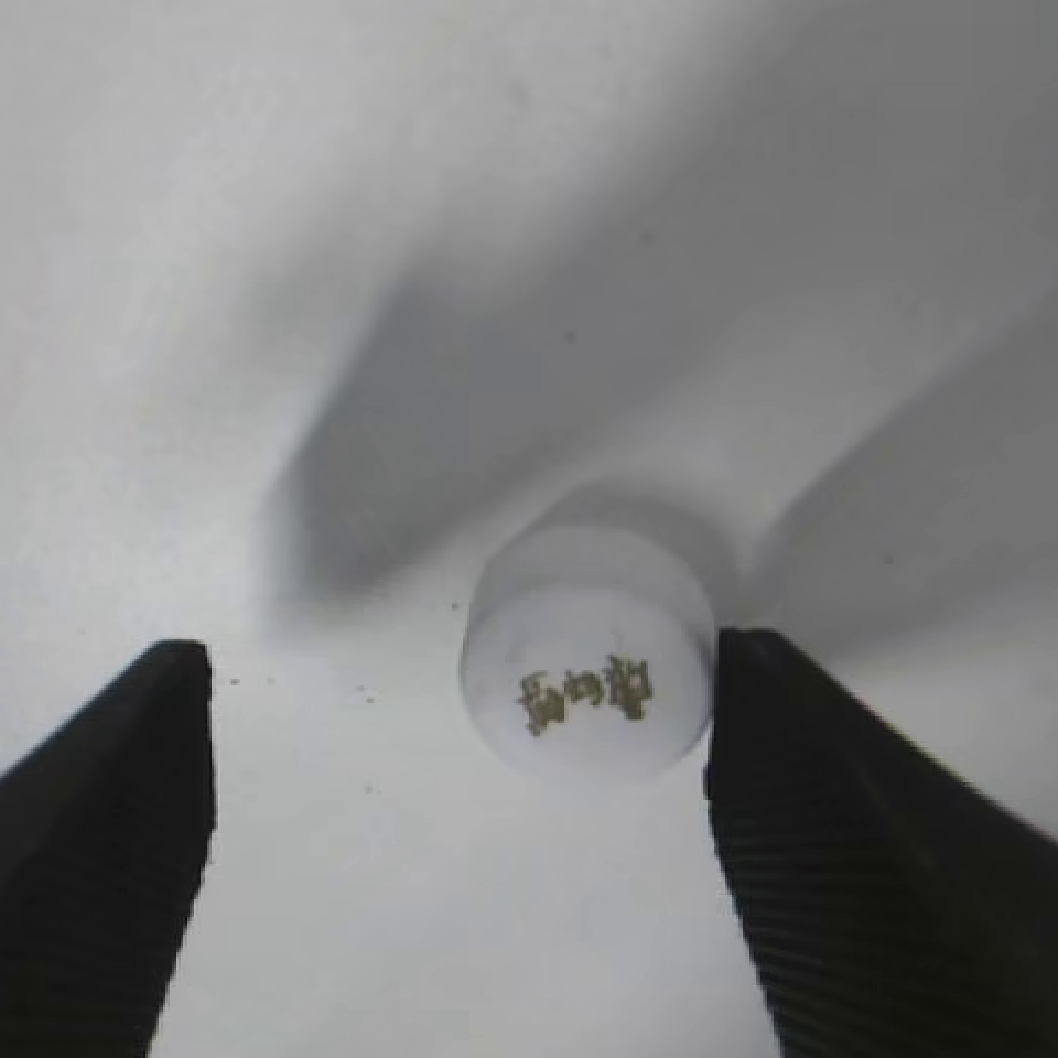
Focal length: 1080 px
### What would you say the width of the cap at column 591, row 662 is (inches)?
Approximately 1.0 in

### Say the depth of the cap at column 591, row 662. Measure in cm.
Approximately 10.4 cm

